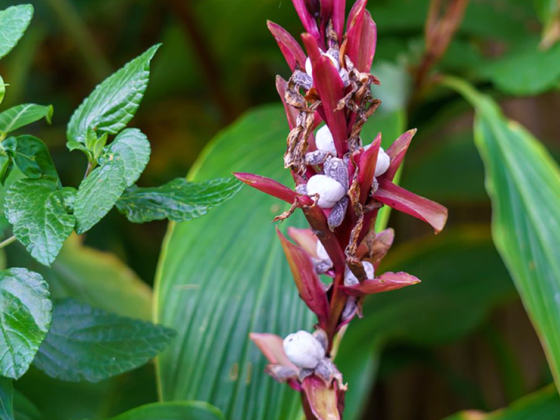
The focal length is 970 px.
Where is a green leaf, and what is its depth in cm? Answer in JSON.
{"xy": [234, 289], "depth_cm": 31.7}
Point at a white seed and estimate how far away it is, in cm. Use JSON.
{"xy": [303, 350], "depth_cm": 24.8}
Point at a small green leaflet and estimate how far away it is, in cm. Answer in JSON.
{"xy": [96, 343], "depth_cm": 26.4}
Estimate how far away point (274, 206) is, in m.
0.334
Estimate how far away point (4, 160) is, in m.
0.241
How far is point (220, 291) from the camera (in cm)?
31.7
